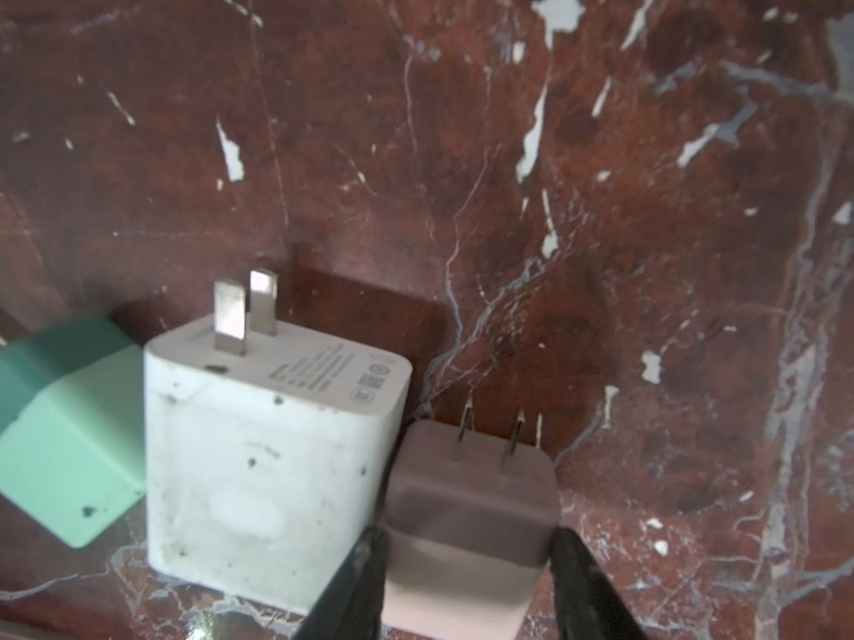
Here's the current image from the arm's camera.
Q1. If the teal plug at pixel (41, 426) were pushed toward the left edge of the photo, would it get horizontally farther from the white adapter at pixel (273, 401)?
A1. yes

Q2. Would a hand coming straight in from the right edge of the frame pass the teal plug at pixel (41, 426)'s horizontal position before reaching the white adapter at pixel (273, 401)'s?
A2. no

